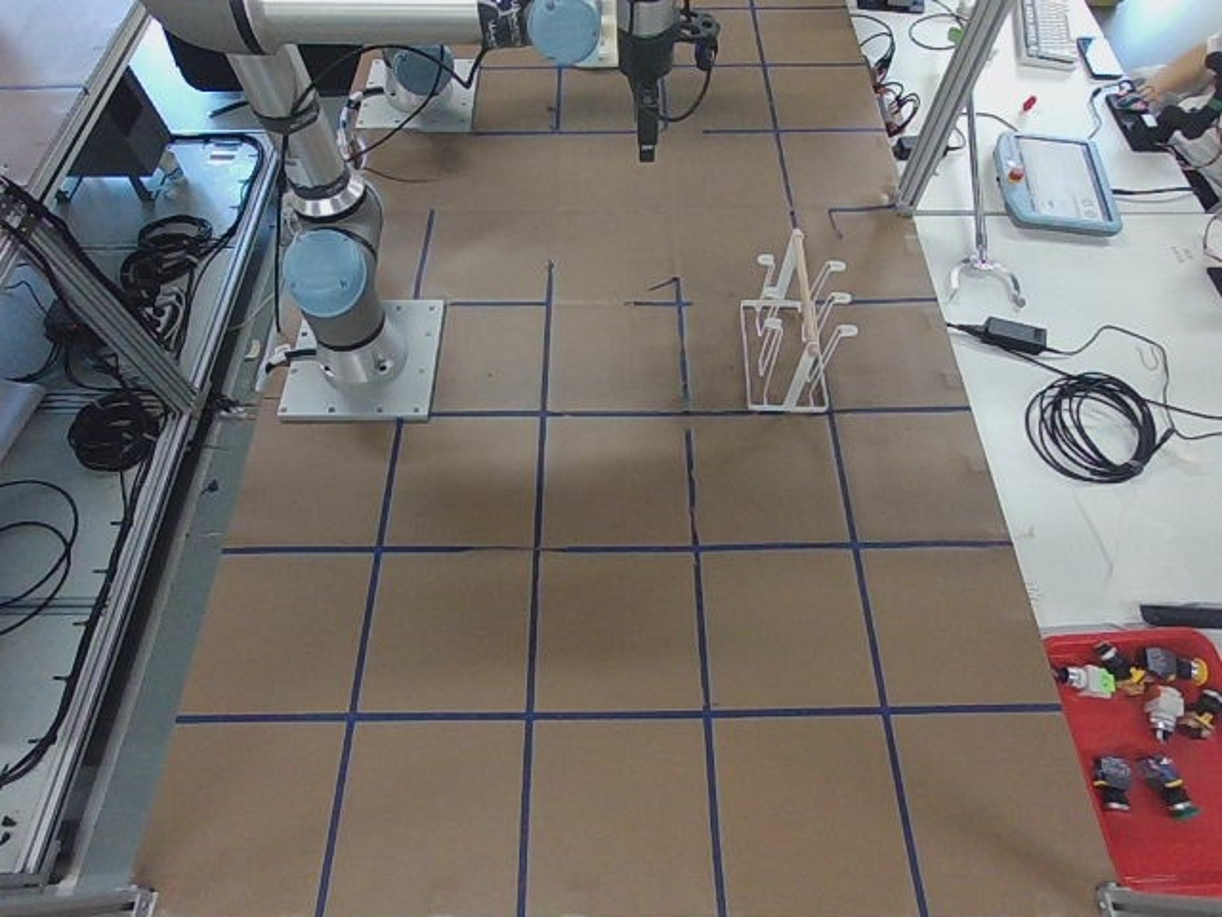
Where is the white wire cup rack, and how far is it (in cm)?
(791, 339), 123.4 cm
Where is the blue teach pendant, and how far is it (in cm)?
(1049, 180), 152.3 cm
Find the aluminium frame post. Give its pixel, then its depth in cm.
(976, 41), 110.5 cm
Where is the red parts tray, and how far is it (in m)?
(1131, 694), 1.008 m
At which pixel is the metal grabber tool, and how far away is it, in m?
(982, 260), 1.433 m
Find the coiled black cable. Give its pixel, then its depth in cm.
(1091, 425), 124.2 cm
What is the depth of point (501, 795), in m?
0.899
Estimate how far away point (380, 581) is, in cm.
103.9
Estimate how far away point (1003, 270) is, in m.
1.424
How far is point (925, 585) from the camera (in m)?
1.028
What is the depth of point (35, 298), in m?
2.117
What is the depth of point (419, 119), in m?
1.536
